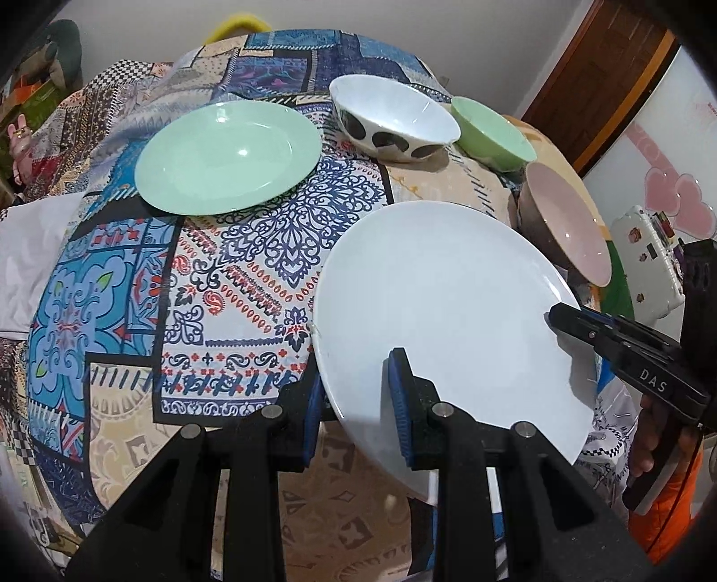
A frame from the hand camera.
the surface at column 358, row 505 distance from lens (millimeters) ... 115
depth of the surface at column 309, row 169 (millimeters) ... 214
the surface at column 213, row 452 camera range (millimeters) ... 61
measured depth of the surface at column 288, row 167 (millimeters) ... 221
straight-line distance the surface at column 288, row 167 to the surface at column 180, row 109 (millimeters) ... 350
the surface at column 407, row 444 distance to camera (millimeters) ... 70
